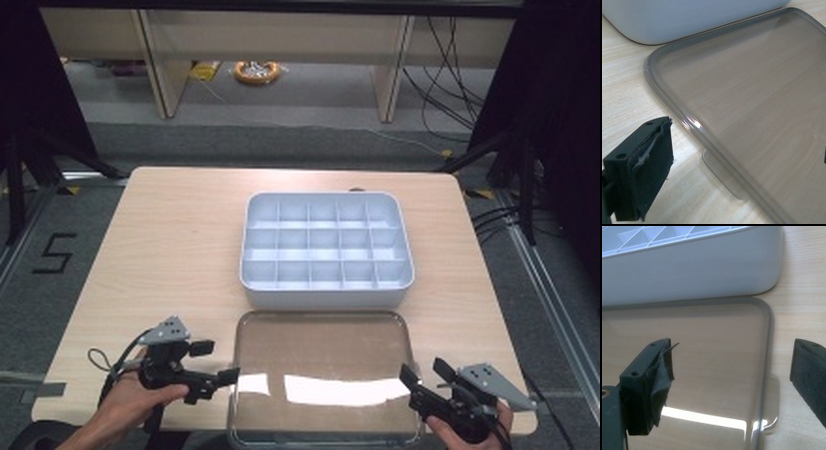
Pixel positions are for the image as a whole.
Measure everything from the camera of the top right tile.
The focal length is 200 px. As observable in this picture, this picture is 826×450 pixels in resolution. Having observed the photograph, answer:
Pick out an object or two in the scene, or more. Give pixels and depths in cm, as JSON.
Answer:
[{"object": "lid", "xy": [778, 84], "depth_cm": 21.9}]

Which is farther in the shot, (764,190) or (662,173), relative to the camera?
(764,190)

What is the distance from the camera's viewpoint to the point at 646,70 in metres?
0.176

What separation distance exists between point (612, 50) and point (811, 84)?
21.4 cm

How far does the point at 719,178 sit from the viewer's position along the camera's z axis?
0.461 ft

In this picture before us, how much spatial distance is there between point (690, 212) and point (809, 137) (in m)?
0.129

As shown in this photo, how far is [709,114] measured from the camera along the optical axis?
0.169 m

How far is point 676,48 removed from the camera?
20.1 cm

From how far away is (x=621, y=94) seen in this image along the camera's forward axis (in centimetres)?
15.6

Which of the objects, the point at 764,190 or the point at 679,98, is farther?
the point at 679,98

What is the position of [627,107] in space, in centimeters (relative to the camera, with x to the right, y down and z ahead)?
(-6.1, -0.3, 15.2)

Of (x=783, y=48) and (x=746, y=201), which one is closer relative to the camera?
(x=746, y=201)

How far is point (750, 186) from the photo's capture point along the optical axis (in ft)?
0.471

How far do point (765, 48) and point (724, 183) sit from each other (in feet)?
0.598

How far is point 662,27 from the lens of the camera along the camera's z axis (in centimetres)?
18.3

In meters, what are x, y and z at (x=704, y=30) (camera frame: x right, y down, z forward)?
(-0.010, -0.091, 0.228)

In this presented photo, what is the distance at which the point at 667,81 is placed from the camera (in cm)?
17.6
